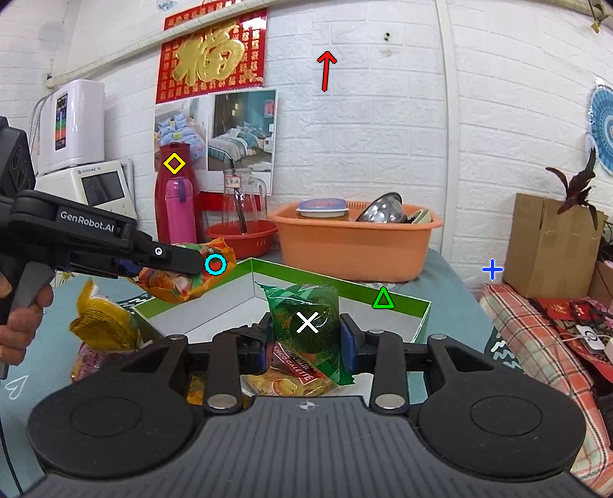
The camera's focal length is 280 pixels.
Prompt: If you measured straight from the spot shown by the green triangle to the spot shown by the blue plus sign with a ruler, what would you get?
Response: 550 mm

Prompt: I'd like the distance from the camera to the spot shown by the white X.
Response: 121 mm

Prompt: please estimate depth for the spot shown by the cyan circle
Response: 202 mm

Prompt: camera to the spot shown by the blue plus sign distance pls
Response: 672 mm

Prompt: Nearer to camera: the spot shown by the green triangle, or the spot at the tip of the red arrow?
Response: The spot shown by the green triangle

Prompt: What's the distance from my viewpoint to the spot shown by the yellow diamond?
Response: 624 mm

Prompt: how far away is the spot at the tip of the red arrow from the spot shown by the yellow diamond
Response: 471 mm

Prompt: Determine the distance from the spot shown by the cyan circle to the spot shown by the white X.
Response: 108 mm

